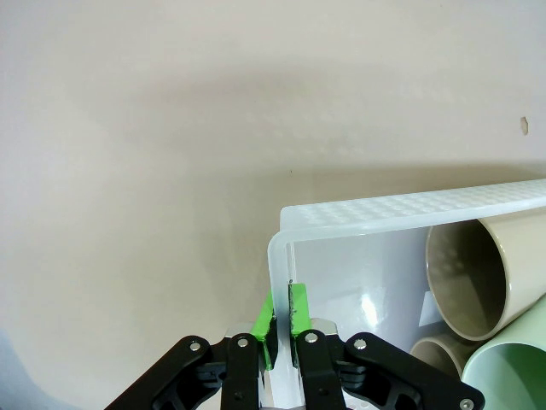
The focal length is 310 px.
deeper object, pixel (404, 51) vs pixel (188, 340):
pixel (404, 51)
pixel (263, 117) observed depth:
19.8 centimetres
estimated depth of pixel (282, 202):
21.4 centimetres
